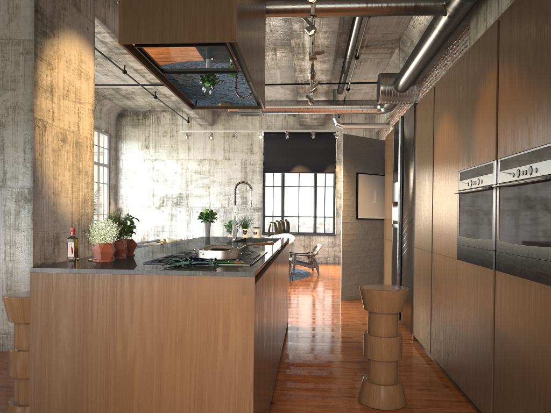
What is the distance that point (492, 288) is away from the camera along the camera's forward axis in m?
3.48

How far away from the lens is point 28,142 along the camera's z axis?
211 inches

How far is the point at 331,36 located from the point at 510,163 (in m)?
5.74

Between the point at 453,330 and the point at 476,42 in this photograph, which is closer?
the point at 476,42

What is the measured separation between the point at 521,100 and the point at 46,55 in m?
5.10

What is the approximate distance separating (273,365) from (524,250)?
213cm

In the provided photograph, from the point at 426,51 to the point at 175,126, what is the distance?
1076 cm

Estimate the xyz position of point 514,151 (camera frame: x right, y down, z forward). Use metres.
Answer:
(1.57, -0.46, 3.12)

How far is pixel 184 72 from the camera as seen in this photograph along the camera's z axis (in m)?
3.19

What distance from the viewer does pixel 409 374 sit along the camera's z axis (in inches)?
187

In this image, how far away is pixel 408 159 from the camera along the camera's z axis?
6.44 meters

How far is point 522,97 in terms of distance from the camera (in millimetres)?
3021

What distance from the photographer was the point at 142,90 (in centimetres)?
1411

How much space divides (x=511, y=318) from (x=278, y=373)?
7.77 ft

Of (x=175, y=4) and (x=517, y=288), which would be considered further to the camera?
(x=517, y=288)

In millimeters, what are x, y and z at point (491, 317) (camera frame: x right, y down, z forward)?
(1578, 695, 3484)

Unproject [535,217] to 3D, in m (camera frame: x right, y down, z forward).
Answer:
(1.54, -0.03, 2.83)

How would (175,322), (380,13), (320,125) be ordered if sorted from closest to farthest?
(175,322)
(380,13)
(320,125)

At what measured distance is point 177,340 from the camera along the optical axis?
258 centimetres

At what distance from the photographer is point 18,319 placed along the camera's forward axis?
338 cm

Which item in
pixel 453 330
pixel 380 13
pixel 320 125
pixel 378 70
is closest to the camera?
pixel 453 330

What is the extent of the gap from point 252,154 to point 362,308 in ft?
30.6

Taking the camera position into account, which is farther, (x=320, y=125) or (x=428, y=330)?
(x=320, y=125)
